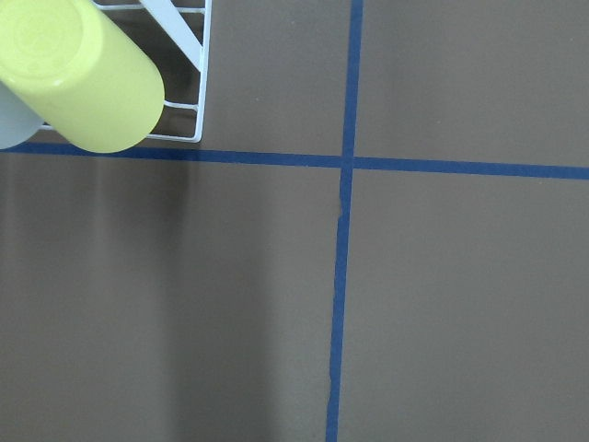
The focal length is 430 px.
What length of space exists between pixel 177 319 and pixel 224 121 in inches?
6.81

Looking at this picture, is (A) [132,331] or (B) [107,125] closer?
(B) [107,125]

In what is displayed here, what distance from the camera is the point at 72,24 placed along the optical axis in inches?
7.87

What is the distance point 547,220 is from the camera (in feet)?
1.136

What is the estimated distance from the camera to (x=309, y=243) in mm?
356

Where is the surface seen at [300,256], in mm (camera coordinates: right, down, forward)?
(4, 31, 357)

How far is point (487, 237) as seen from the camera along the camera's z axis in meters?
0.349

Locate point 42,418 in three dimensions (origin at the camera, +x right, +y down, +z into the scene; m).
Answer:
(-0.222, 0.175, 0.372)

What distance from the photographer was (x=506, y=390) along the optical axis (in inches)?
13.92

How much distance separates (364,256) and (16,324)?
308mm

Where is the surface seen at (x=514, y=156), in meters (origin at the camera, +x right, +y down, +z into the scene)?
(0.178, -0.051, 0.345)

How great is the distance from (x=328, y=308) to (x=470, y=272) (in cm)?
12.2

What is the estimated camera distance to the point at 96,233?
36.4 centimetres

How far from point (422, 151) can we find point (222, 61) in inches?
7.15

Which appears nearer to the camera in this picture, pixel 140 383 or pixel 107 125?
pixel 107 125

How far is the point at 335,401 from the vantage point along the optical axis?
36.0cm

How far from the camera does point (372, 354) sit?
0.357m

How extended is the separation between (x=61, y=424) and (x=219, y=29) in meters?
0.367

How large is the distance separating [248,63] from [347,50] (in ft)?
0.270

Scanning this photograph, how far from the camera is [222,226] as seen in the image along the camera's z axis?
0.359 meters
